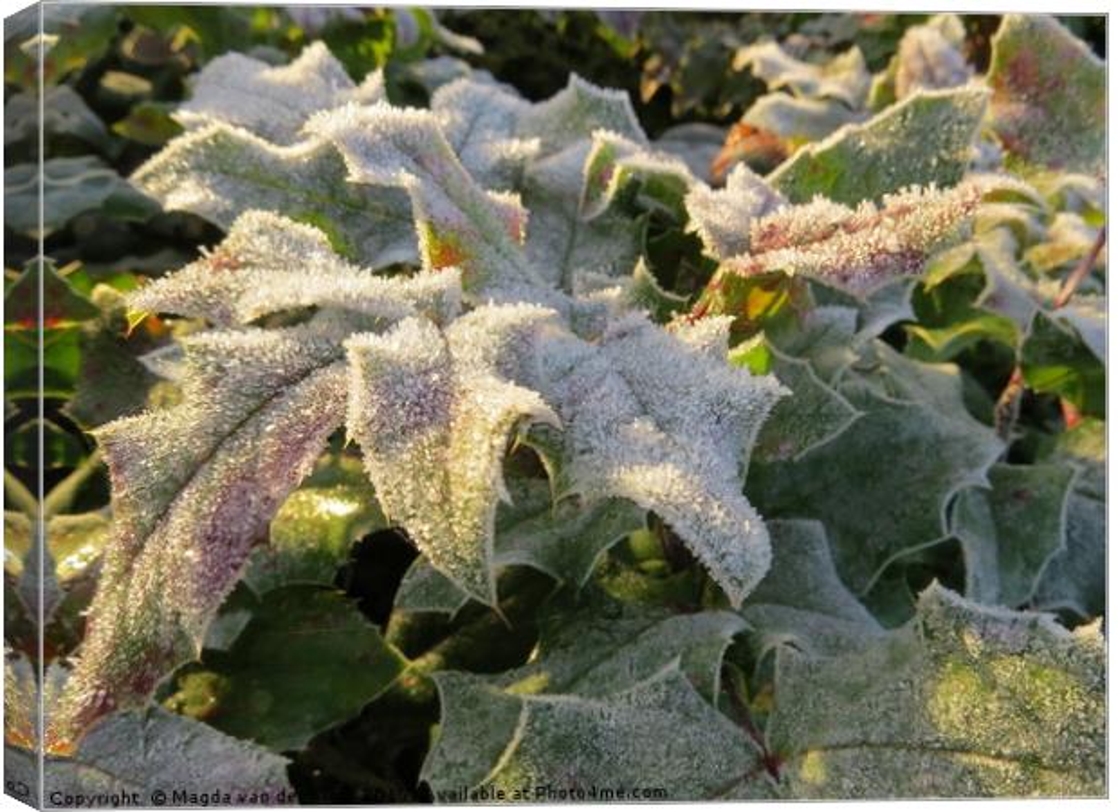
3D distance between pixel (934,175) and the green leaf @ (585,740) ... 0.122 meters.
camera range to the frosted holly leaf @ (199,500) ... 0.310 meters.
the green leaf @ (585,740) z distance from camera ... 0.336 meters.
the frosted holly leaf @ (199,500) ↔ pixel (354,127) distance ... 0.074 meters.
larger camera distance pixel (399,394) or pixel (354,127) ... Pixel (354,127).
farther item, pixel (934,175) vs pixel (146,587) ... Pixel (934,175).
